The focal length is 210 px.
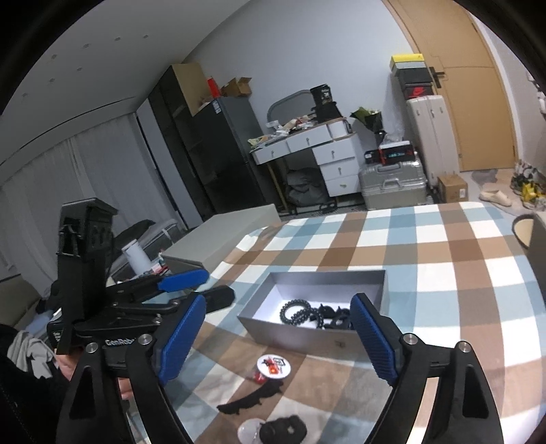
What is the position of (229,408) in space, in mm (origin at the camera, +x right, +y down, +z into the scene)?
(-60, 208, 189)

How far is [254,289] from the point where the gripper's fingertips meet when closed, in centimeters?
30.6

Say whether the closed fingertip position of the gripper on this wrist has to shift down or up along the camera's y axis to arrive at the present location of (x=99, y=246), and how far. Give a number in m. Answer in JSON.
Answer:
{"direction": "up", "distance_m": 0.029}

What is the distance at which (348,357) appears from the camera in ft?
0.67

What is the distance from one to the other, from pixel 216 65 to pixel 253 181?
5.639 feet

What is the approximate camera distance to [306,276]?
11.85 inches

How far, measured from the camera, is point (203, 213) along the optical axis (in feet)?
9.63

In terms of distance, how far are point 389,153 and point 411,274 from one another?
1184mm

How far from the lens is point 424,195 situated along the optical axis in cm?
115.0

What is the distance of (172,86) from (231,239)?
2.63m

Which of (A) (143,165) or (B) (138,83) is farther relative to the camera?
(A) (143,165)

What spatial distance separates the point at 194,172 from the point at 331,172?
1835mm

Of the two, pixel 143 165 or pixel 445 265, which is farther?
pixel 143 165

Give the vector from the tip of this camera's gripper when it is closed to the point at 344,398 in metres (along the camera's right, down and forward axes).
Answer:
(0.069, 0.134, 0.039)

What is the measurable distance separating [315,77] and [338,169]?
102.1 cm

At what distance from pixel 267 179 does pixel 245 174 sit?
0.25 metres

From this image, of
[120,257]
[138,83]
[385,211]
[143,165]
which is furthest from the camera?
[143,165]

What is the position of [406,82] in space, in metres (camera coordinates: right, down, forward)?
(0.931, -1.137, 1.008)

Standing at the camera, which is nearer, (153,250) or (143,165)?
(153,250)

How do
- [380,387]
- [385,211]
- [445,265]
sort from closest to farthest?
1. [380,387]
2. [445,265]
3. [385,211]

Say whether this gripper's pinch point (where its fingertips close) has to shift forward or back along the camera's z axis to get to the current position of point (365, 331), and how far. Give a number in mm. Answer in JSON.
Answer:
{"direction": "back", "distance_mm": 39}

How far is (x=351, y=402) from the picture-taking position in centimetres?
16.0

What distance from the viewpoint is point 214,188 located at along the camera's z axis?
2502mm

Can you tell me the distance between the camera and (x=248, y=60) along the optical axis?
5.772ft

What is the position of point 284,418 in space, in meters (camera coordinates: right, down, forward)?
(0.005, 0.199, 0.168)

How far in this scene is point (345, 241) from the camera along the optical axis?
1.477ft

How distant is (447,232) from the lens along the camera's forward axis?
315 mm
